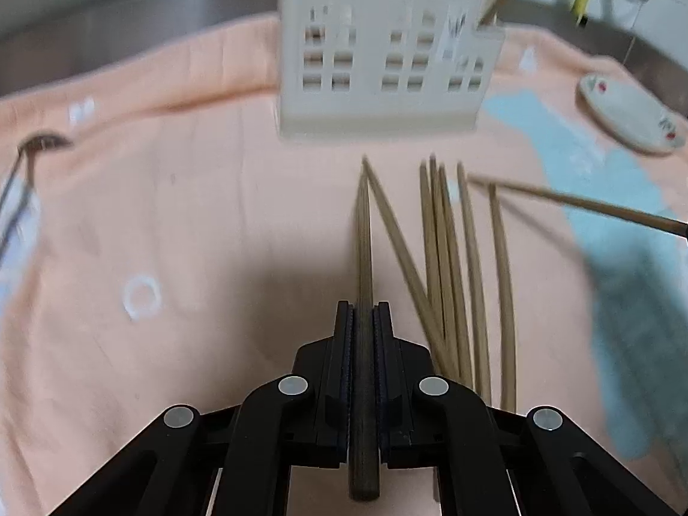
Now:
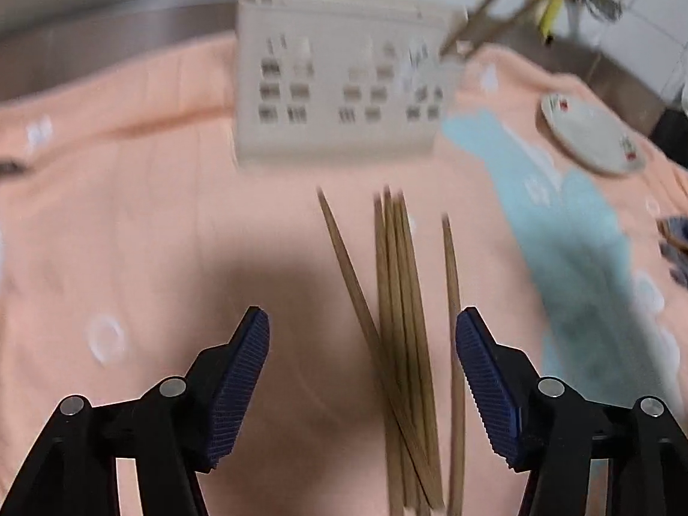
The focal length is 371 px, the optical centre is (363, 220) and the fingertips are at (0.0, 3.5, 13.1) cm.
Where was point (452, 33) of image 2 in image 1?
[489, 5]
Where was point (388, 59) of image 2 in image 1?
[428, 28]
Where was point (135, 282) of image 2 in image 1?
[175, 244]
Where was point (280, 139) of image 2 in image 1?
[324, 108]
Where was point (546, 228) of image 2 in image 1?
[591, 201]
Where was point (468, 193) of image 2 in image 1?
[512, 165]
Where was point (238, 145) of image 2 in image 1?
[281, 116]
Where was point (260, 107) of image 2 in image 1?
[304, 76]
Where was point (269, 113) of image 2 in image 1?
[313, 82]
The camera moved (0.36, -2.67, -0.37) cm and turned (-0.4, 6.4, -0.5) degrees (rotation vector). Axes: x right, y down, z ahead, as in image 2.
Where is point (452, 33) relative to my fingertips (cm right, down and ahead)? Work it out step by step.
In image 1: (489, 5)
Lens distortion: too large to triangulate
Depth ≈ 24.9 cm
Right of the camera ≈ 6.7 cm
Down from the camera ≈ -14.1 cm
From the fingertips = (right, down, depth) − fingertips = (6.7, -14.1, 24.9) − (0.0, 3.5, 13.1) = (6.7, -17.6, 11.8) cm
Would closing now pinch that exact spot? no
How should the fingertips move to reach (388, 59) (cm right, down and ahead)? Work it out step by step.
In image 1: (428, 28)
Lens distortion: too large to triangulate
Depth ≈ 25.2 cm
Right of the camera ≈ 1.8 cm
Down from the camera ≈ -11.7 cm
From the fingertips = (right, down, depth) − fingertips = (1.8, -11.7, 25.2) − (0.0, 3.5, 13.1) = (1.8, -15.2, 12.1) cm
Would closing now pinch that exact spot? no
